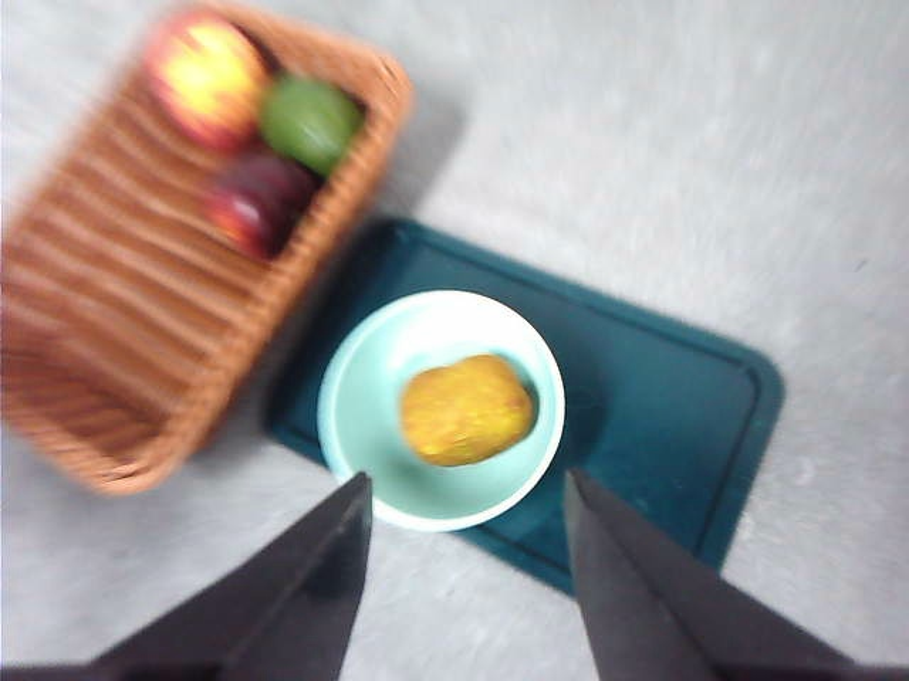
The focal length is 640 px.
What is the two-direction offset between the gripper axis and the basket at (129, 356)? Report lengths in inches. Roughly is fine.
Go 8 in to the left and 3 in down.

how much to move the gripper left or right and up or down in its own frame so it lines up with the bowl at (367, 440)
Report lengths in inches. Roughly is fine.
In the tool frame, pointing the fingers straight at the bowl at (367, 440) calls for a shift of 2 in to the left and 4 in down.

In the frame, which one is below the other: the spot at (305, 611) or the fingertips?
In the frame, the spot at (305, 611) is below the fingertips.

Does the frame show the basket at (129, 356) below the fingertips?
No.

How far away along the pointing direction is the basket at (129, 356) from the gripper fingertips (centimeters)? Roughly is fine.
Approximately 27 cm.

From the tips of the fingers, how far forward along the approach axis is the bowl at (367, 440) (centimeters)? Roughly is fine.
Roughly 20 cm.

